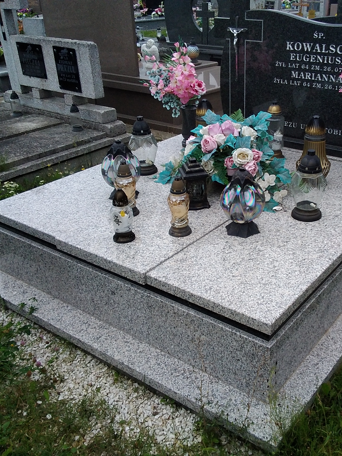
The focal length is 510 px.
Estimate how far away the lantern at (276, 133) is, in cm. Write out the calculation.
Edge pixels: (274, 101), (278, 158)
Real size: about 35.0 cm
Size in pixels = sqrt((278 - 274)^2 + (158 - 101)^2) = 57 px
Depth = focal length * real size / size in pixels = 510 * 35.0 / 57 = 313.2 cm
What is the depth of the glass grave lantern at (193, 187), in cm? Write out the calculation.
Edge pixels: (190, 157), (203, 208)
Real size: about 28.5 cm
Size in pixels = sqrt((203 - 190)^2 + (208 - 157)^2) = 53 px
Depth = focal length * real size / size in pixels = 510 * 28.5 / 53 = 274.2 cm
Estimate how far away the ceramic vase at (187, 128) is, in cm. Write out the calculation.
Edge pixels: (185, 105), (185, 147)
Real size: about 30.2 cm
Size in pixels = 147 - 105 = 42 px
Depth = focal length * real size / size in pixels = 510 * 30.2 / 42 = 366.7 cm
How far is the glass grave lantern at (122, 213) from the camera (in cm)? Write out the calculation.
Edge pixels: (119, 189), (124, 243)
Real size: about 22.9 cm
Size in pixels = sqrt((124 - 119)^2 + (243 - 189)^2) = 54 px
Depth = focal length * real size / size in pixels = 510 * 22.9 / 54 = 216.3 cm
